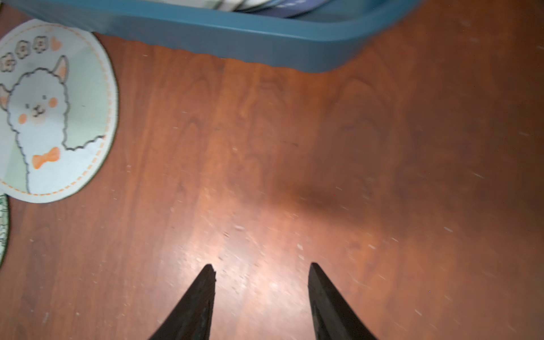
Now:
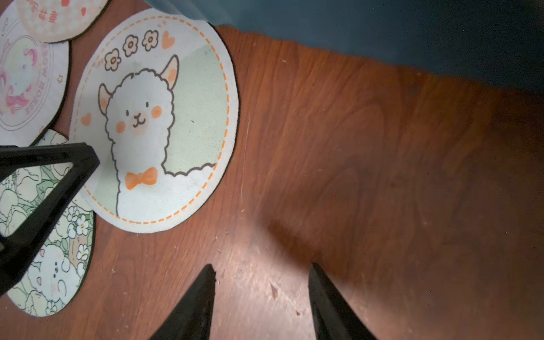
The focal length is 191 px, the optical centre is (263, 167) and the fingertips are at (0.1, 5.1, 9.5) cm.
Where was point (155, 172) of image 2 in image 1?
[58, 151]
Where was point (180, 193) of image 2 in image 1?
[80, 162]
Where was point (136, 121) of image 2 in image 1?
[36, 112]
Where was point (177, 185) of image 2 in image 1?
[77, 157]
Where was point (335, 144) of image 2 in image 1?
[182, 109]
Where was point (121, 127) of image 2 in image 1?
[23, 119]
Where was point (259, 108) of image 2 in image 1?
[132, 90]
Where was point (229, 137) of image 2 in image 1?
[112, 114]
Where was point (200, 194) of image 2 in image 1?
[96, 160]
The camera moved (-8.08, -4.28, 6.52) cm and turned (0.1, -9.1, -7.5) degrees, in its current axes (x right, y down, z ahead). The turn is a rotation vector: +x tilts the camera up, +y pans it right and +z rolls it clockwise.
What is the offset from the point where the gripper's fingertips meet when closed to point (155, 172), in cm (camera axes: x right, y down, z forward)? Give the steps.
Match in image 1: (58, 151)
Lens distortion: small
Without the rotation = (58, 151) rotated by (-0.1, 9.1, 7.5) degrees = (117, 132)
Shift in y = 132 - 172 = -40 px
Pixels from centre = 132 - 167 = -35 px
Depth = (focal length · move down - pixels from centre · move ahead) / shift = (191 · (-4.28) - (-35) · 6.52) / (-40) = (-817.48 - (-228.2)) / (-40) = -589.28 / (-40) = 14.7 cm
Right of the camera = (x - centre x) · depth / focal length = (155 - 263) · 14.7 / 191 = -8.3 cm
Down from the camera = (y - centre y) · depth / focal length = (172 - 167) · 14.7 / 191 = 0.4 cm
Offset = (right, down, depth) - fingertips = (-8.3, 0.4, 14.7) - (0.1, 5.1, 9.5) = (-8.4, -4.7, 5.2) cm
Between the fingers? no
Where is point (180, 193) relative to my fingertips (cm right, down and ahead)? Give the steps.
Match in image 1: (80, 162)
Lens distortion: small
Without the rotation = (80, 162) rotated by (-0.1, 9.1, 7.5) degrees = (133, 144)
Shift in y = 144 - 193 = -49 px
Pixels from centre = 144 - 167 = -23 px
Depth = (focal length · move down - pixels from centre · move ahead) / shift = (191 · (-4.28) - (-23) · 6.52) / (-49) = (-817.48 - (-149.96)) / (-49) = -667.52 / (-49) = 13.6 cm
Right of the camera ≈ -5.9 cm
Down from the camera ≈ 1.7 cm
Offset = (right, down, depth) - fingertips = (-5.9, 1.7, 13.6) - (0.1, 5.1, 9.5) = (-6.0, -3.4, 4.1) cm
Between the fingers? no
